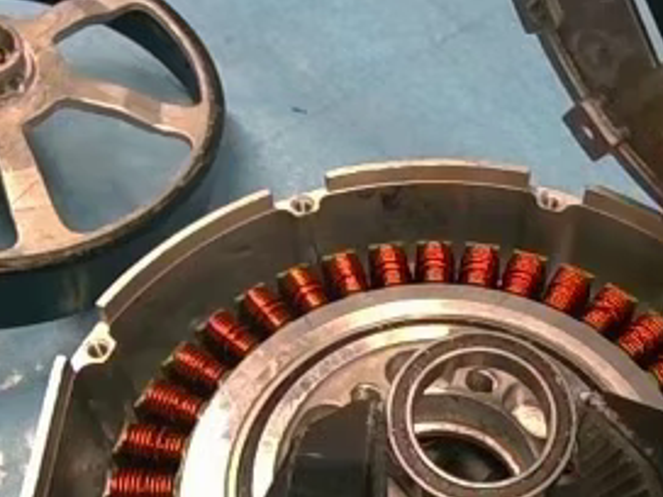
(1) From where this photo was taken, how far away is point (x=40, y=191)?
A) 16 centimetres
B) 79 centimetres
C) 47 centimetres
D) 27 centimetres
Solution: A
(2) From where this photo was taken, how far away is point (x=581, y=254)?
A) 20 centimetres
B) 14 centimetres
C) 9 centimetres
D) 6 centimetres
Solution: B
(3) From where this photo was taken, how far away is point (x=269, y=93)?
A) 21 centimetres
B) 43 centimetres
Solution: A
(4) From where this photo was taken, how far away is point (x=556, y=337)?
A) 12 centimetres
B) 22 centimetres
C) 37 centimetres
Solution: A
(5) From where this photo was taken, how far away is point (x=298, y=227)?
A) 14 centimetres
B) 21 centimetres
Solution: A
